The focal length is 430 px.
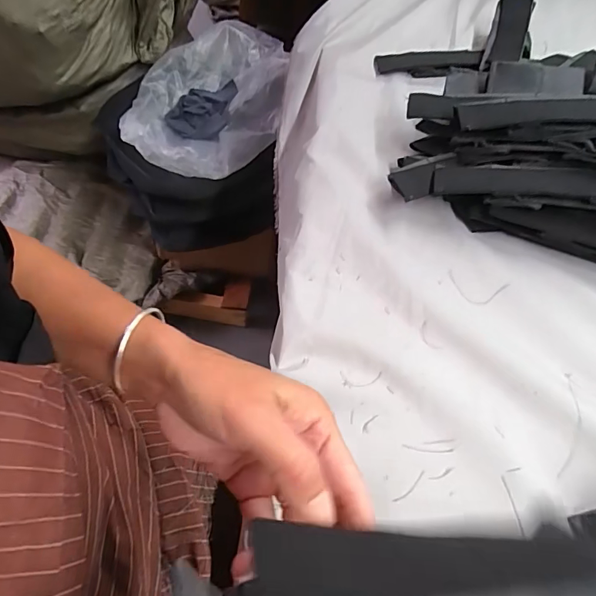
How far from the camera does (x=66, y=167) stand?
4.317ft

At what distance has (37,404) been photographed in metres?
0.22

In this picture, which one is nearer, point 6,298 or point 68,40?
point 6,298

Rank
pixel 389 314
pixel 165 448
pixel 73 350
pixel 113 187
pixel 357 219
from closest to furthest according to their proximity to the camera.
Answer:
pixel 73 350 → pixel 165 448 → pixel 389 314 → pixel 357 219 → pixel 113 187

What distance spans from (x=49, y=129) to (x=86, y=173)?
0.22 meters

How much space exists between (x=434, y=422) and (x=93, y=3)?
1027 mm

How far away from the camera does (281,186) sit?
1.991ft

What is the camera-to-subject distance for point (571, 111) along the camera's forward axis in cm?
46.8

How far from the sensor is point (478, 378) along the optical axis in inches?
15.80

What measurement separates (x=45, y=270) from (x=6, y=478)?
14.7cm

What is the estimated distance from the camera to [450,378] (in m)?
0.40

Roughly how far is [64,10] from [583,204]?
0.93 metres

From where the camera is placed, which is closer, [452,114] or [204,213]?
[452,114]

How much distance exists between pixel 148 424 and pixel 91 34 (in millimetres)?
938

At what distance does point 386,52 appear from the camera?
2.092 ft

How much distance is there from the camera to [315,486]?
19.6cm

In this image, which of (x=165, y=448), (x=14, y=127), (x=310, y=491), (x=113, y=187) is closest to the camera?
(x=310, y=491)

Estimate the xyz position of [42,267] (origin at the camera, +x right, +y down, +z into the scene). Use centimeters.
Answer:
(-18.4, -2.2, 28.8)

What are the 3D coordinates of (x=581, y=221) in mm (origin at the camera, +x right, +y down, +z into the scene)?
(274, -78, 466)

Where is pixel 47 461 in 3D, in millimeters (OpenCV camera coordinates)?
(-131, 85, 217)

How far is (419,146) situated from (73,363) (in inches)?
17.55

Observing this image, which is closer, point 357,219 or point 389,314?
point 389,314

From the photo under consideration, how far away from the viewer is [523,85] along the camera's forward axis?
50.9 cm
